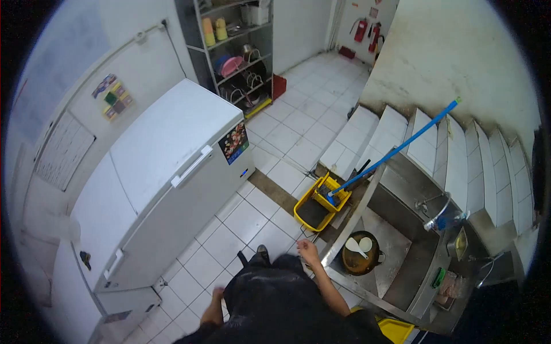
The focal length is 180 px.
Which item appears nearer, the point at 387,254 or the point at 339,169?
the point at 387,254

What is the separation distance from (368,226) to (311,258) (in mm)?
662

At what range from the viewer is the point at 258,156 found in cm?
174.1

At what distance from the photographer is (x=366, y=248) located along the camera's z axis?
0.891 meters

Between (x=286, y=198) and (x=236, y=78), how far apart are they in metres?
1.209

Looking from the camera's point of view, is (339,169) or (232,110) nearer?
(232,110)

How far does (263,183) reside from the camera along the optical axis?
1640mm

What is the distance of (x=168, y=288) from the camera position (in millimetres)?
1214

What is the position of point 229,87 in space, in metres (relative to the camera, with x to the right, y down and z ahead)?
(-0.430, -0.761, 1.455)

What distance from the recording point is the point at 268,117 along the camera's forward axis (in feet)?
6.349

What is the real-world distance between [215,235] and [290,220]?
689 mm

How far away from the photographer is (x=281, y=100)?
2004 mm

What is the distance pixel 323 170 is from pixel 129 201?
1437 millimetres

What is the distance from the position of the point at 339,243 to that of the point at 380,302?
0.412 m

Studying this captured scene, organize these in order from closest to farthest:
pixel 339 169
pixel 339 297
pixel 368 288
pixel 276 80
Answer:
pixel 339 297 → pixel 368 288 → pixel 339 169 → pixel 276 80

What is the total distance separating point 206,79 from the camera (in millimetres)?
1229

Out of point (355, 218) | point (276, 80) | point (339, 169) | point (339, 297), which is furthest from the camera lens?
point (276, 80)

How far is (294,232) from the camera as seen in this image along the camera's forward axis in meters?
1.474

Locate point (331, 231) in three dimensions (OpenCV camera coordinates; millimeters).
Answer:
(453, 499, 1345)

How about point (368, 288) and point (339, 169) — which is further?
point (339, 169)

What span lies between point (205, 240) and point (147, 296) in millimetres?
1035

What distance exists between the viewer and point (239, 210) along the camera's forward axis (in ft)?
5.012

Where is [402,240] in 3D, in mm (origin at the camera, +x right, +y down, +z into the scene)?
(893, 490, 947)
